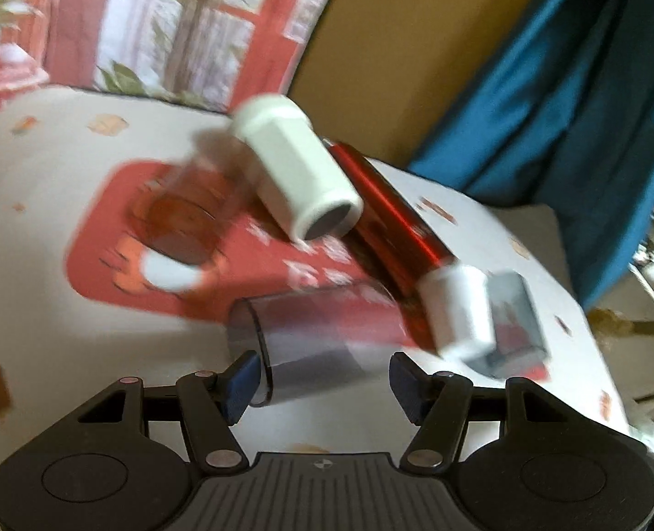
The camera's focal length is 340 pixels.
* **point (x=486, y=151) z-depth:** 51 cm.
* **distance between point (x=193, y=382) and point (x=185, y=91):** 63 cm.
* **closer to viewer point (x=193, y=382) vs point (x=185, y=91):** Point (x=193, y=382).
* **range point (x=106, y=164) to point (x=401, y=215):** 29 cm.
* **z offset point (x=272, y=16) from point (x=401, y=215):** 18 cm.
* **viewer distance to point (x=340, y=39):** 52 cm.
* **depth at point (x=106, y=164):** 27 cm.
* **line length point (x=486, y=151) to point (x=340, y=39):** 32 cm.
